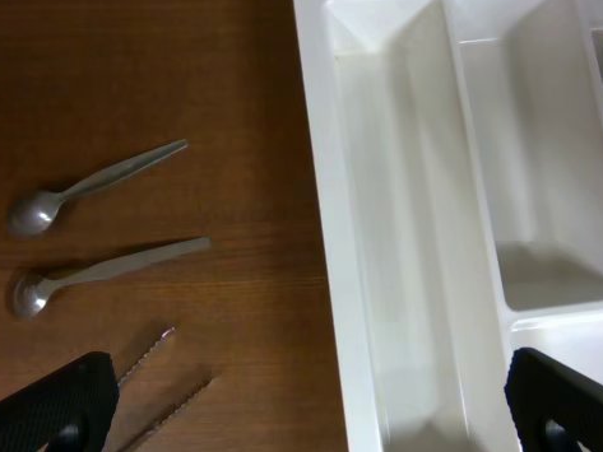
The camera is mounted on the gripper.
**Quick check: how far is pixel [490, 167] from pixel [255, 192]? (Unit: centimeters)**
Just about 16.3 cm.

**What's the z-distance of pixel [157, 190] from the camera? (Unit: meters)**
Looks like 0.285 m.

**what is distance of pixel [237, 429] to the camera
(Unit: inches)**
Depth: 10.3 in.

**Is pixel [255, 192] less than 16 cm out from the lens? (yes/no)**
no

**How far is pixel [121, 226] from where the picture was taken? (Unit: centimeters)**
Approximately 28.1 cm.

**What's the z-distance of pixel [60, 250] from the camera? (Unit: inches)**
I'd say 11.0 in.

